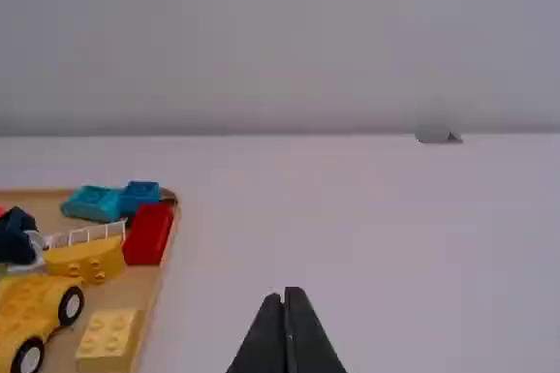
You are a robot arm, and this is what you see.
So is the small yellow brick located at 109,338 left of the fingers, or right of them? Left
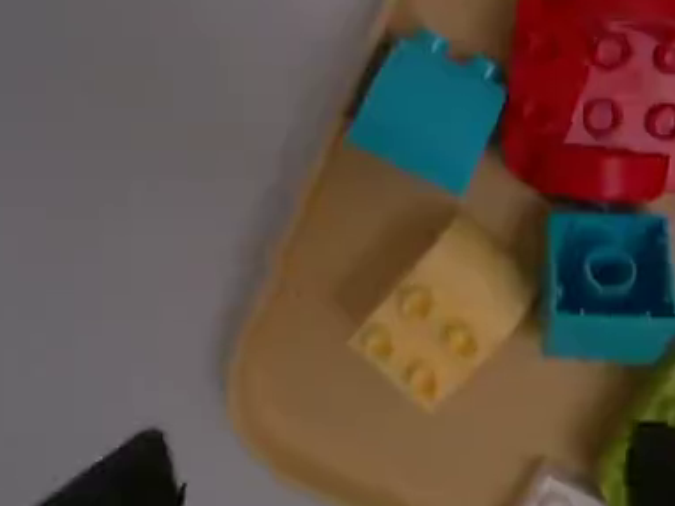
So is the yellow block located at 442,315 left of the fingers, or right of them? Right
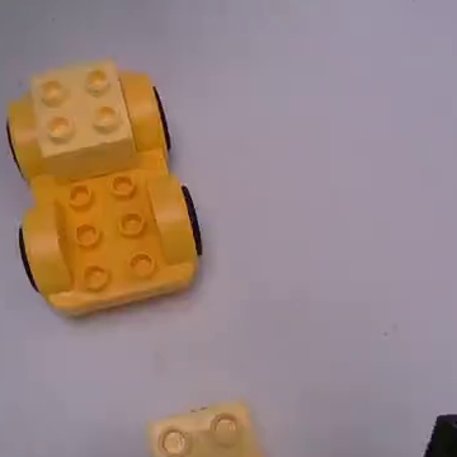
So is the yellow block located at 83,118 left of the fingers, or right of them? Left
